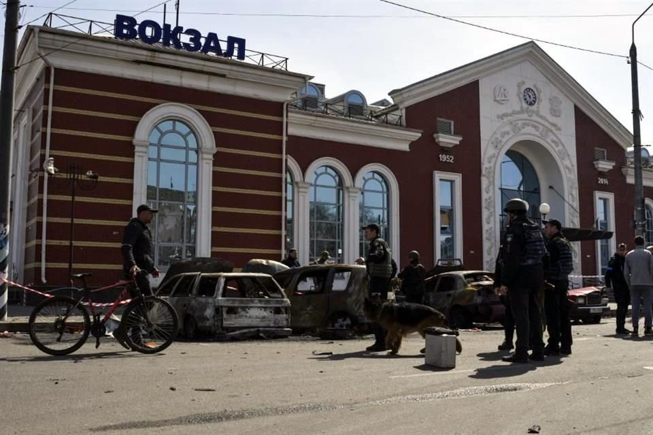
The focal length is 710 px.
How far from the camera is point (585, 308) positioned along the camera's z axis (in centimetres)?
1631

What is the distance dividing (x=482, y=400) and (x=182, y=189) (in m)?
16.0

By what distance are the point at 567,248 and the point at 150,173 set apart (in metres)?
13.6

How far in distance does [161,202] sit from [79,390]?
14694 millimetres

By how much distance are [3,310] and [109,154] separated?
7194 mm

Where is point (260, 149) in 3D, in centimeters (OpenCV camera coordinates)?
(-203, -210, 2181)

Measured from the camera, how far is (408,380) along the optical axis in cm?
699

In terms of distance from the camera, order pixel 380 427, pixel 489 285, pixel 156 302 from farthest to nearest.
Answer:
pixel 489 285 > pixel 156 302 > pixel 380 427

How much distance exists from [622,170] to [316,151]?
56.5ft

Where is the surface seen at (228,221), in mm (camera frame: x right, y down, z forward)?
(-2914, 112, 21234)

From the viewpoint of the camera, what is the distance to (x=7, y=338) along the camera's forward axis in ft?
37.9

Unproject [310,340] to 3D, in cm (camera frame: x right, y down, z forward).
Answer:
(-27, 207, 1193)

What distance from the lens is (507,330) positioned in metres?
10.1

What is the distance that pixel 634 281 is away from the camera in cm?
1278

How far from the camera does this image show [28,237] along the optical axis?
19641 mm

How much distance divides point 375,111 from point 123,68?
11.7m

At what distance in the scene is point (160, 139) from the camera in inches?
813

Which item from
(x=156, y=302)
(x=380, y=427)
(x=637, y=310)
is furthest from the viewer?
(x=637, y=310)

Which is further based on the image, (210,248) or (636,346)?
(210,248)

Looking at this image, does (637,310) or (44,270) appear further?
(44,270)

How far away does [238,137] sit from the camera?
21.5 meters

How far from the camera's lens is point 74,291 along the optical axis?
9273 mm

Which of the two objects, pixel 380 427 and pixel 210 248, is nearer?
pixel 380 427
